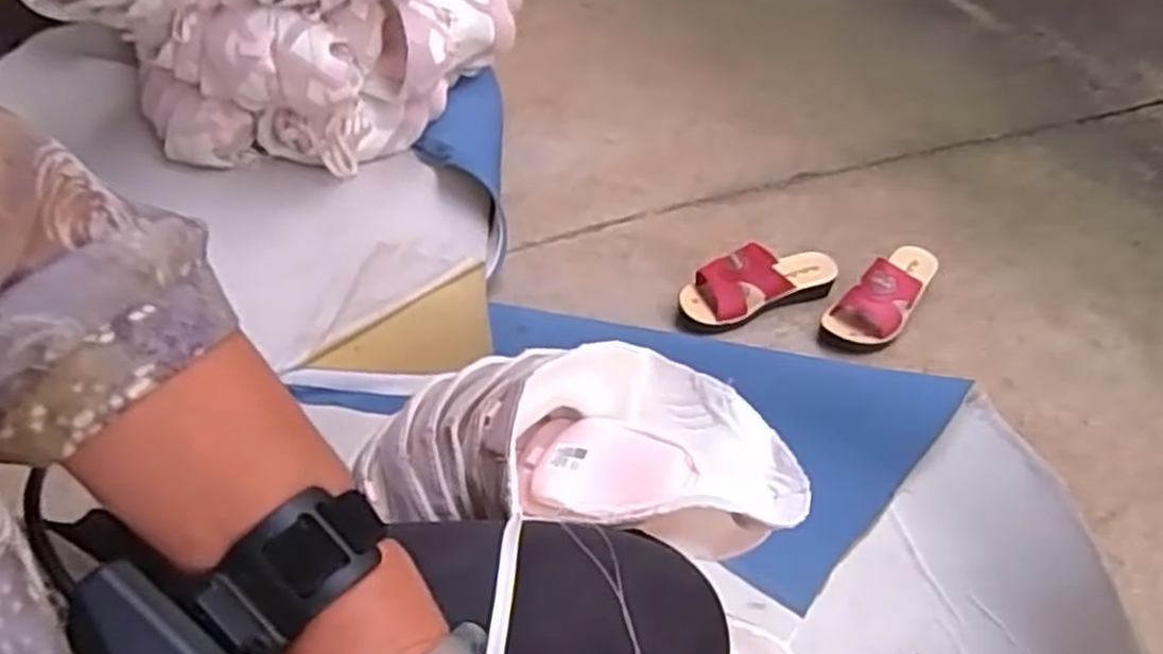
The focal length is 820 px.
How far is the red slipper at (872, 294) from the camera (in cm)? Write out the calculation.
Edges: (929, 250), (837, 347)
Real size across the view ≈ 17.7 cm
Apparent size = √((929 - 837)² + (347 - 250)²) = 134 px
Depth = focal length × real size / apparent size = 820 × 17.7 / 134 = 108.3 cm
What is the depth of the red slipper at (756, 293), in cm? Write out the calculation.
Edges: (677, 317), (836, 263)
Real size across the view ≈ 22.0 cm
Apparent size = √((836 - 677)² + (317 - 263)²) = 168 px
Depth = focal length × real size / apparent size = 820 × 22.0 / 168 = 107.4 cm
